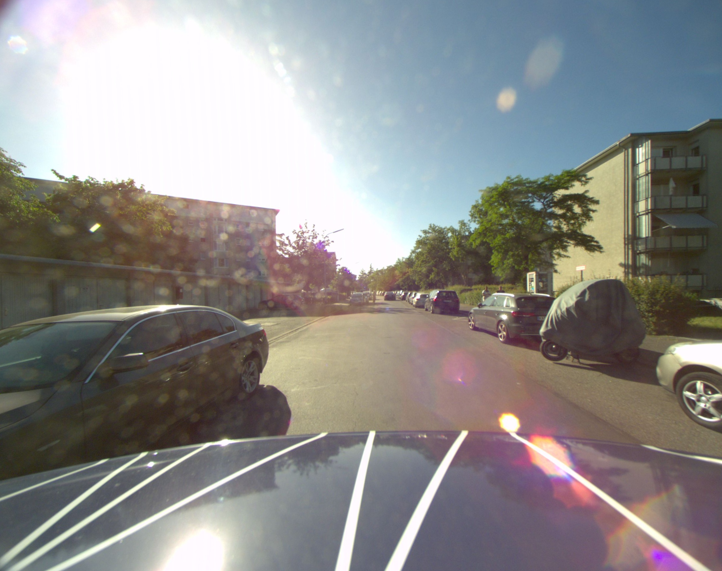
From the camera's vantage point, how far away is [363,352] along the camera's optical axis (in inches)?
286

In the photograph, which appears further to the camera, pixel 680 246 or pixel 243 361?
pixel 680 246

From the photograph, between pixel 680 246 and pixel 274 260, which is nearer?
pixel 680 246

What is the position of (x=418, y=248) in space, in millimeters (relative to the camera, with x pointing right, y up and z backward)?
(15663, 9746, -73261)

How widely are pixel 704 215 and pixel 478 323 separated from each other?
2169 centimetres

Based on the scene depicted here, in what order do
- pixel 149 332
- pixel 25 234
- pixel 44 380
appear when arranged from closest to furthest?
1. pixel 149 332
2. pixel 44 380
3. pixel 25 234

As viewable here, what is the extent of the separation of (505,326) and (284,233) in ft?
134

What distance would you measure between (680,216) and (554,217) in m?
7.88

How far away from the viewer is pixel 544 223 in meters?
21.0

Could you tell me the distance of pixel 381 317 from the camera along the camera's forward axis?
17.3 meters

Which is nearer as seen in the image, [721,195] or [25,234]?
[25,234]

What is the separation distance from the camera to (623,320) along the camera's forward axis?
16.4ft

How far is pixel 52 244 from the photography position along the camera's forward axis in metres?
22.4

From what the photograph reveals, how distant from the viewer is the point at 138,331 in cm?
282

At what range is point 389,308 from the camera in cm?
2574

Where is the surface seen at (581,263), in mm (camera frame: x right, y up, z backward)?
(20110, 1978, -23952)

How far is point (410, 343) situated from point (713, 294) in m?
24.1

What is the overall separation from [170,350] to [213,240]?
48.2 metres

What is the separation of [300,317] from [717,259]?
28193mm

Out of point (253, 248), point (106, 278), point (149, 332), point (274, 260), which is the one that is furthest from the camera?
point (253, 248)

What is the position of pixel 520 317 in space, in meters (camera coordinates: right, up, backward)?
(4.16, -0.85, -6.88)

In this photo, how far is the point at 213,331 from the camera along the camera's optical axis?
3.75 m

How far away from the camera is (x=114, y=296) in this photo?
12695mm
